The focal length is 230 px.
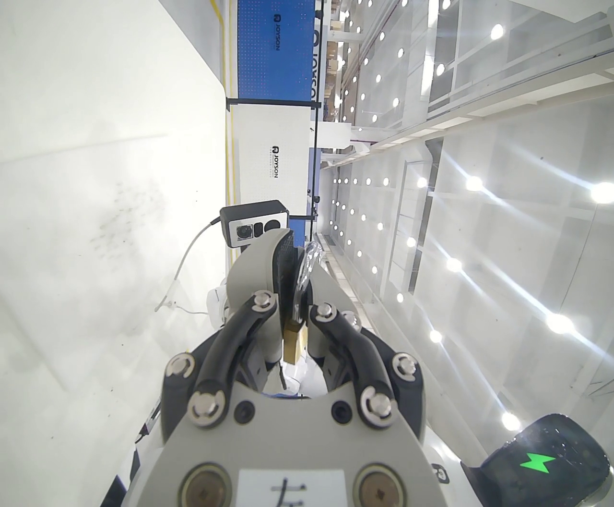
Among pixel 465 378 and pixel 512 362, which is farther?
pixel 465 378

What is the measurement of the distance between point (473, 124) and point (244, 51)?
159.61 inches

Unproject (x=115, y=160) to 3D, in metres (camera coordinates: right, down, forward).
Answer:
(-0.201, -0.103, 0.242)

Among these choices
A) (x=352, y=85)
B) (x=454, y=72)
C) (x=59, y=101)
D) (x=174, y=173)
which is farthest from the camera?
(x=352, y=85)

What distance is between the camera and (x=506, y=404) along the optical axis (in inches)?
139.24

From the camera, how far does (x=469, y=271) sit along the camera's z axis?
4163mm

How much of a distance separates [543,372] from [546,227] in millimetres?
2194

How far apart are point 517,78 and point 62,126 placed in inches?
206.40

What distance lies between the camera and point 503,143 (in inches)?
140.84

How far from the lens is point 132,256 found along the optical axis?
0.925ft

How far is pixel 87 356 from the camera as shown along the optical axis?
22.1 cm

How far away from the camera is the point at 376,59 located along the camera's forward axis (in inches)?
215.20

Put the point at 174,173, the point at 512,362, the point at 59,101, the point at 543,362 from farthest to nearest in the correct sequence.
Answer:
the point at 512,362, the point at 543,362, the point at 174,173, the point at 59,101

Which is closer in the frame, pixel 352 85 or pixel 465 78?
pixel 465 78

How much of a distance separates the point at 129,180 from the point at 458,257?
5240 millimetres

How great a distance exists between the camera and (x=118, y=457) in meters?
0.271

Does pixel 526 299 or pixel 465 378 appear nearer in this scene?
pixel 526 299

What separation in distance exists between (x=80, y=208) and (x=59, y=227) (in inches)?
1.13

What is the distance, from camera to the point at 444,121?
4.032m

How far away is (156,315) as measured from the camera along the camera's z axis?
0.350 meters

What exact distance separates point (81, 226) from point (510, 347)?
520.1 cm

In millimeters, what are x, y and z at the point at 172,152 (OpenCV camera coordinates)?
(-203, -164, 362)

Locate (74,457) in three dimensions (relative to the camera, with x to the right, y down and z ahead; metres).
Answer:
(-0.225, 0.204, 0.200)
